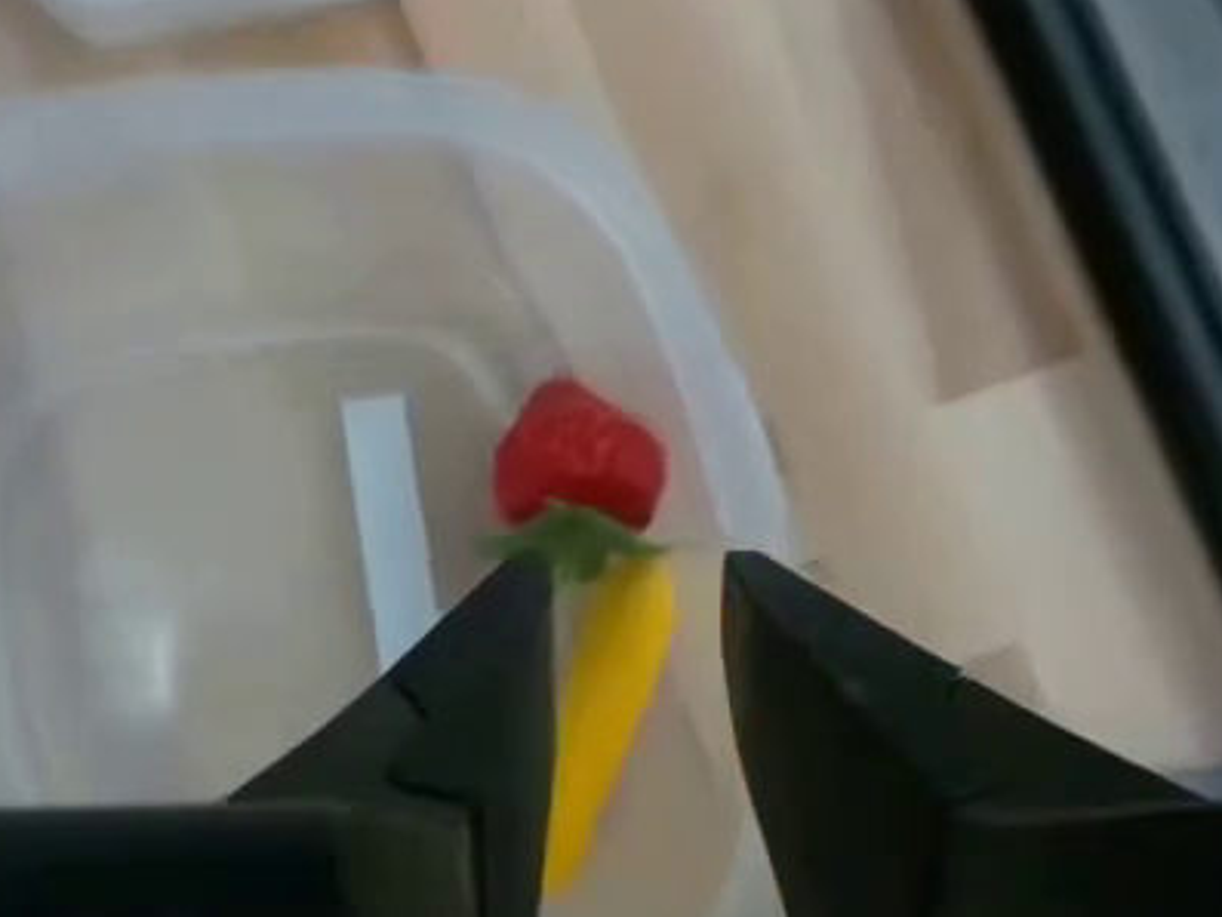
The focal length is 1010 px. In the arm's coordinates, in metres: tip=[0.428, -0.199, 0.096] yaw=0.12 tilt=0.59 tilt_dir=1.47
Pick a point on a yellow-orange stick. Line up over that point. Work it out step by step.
Yellow-orange stick: at (604, 687)
Spot straight below the gripper: (545, 620)
Offset right in the picture ≈ 0.007 m
Offset up in the picture ≈ -0.013 m
Picture right, in the arm's axes = (cos(yaw), sin(yaw)) = (cos(0.12), sin(0.12)) = (0.993, 0.120)
Picture up, in the arm's axes = (-sin(yaw), cos(yaw)) = (-0.120, 0.993)
Move = offset right × picture right + offset up × picture up = 0.007 × (0.993, 0.120) + (-0.013) × (-0.120, 0.993) = (0.009, -0.012) m
New position = tip + move = (0.428, -0.199) + (0.009, -0.012) = (0.437, -0.211) m
Length of the move = √(0.009² + (-0.012)²) = 0.015 m
Lined up before the move (within 0.02 m)? 0.015 < 0.02, so yes
